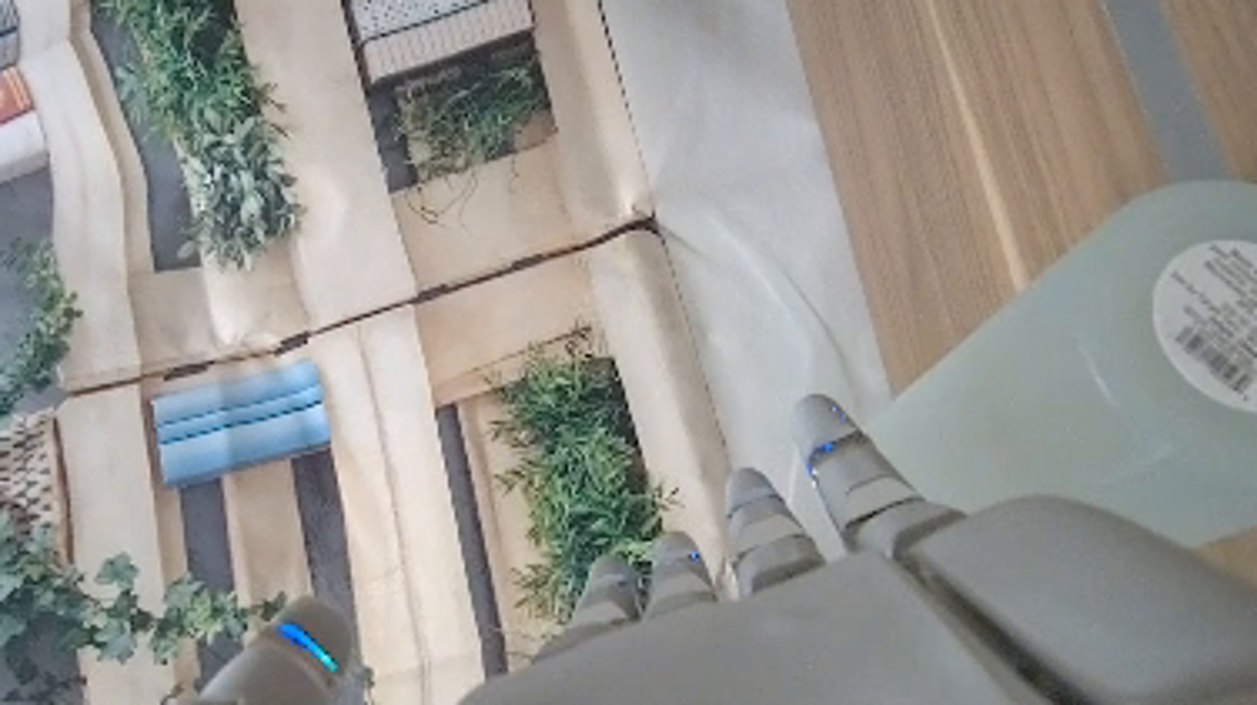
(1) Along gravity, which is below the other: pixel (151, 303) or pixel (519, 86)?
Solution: Pixel (519, 86).
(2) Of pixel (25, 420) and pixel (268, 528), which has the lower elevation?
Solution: Pixel (268, 528).
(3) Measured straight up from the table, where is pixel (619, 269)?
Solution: 15.3cm.
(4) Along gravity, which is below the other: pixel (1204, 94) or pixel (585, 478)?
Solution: Pixel (1204, 94).
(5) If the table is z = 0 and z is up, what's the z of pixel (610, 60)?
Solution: 13.0cm.
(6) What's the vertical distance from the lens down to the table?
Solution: 17.3cm.
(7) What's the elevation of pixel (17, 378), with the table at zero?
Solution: 58.6cm.
